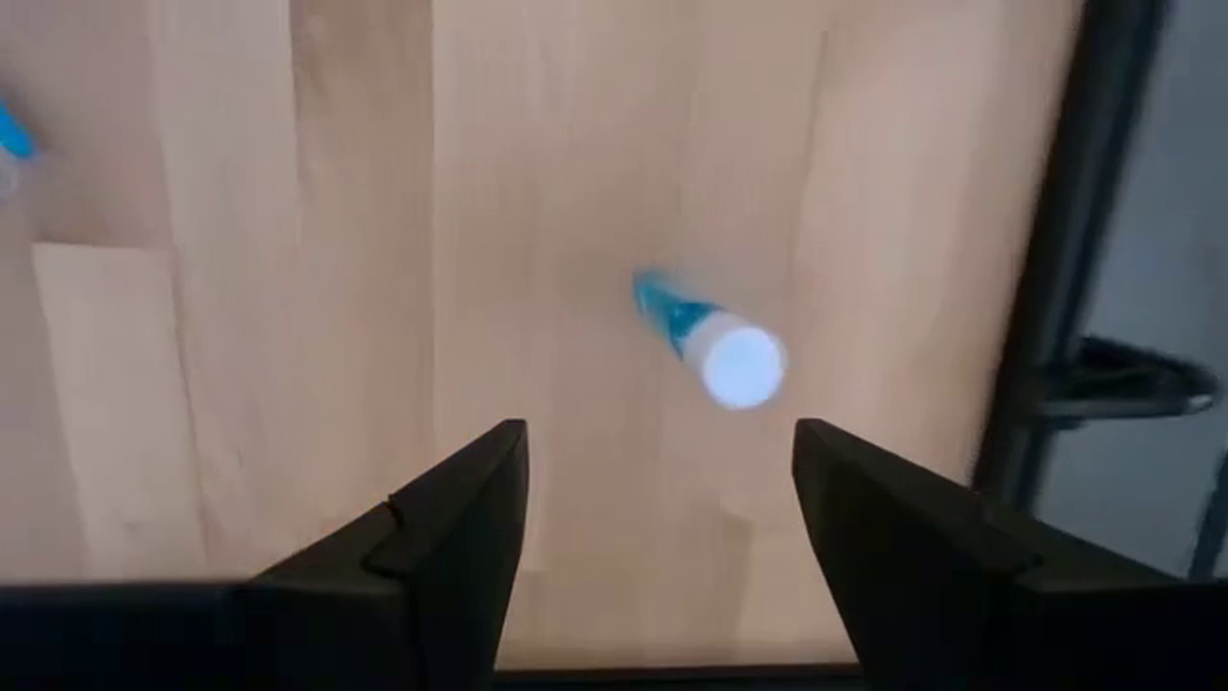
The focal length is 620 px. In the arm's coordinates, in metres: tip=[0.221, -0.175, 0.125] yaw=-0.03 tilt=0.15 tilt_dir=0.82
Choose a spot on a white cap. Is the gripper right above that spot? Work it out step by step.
White cap: at (724, 354)
Spot straight below the gripper: (604, 299)
Error right in the picture ~ 0.023 m
Error up in the picture ~ 0.002 m
Picture right, in the arm's axes = (cos(yaw), sin(yaw)) = (cos(-0.03), sin(-0.03)) = (1.000, -0.030)
Picture up, in the arm's axes = (-sin(yaw), cos(yaw)) = (0.030, 1.000)
Move = error right * picture right + error up * picture up = 0.023 * (1.000, -0.030) + 0.002 * (0.030, 1.000) = (0.023, 0.001) m
New position = tip + move = (0.221, -0.175) + (0.023, 0.001) = (0.244, -0.174) m
Distance to move = sqrt(0.023**2 + 0.001**2) = 0.023 m
Lined up (within 0.02 m)? 0.023 >= 0.02, so no
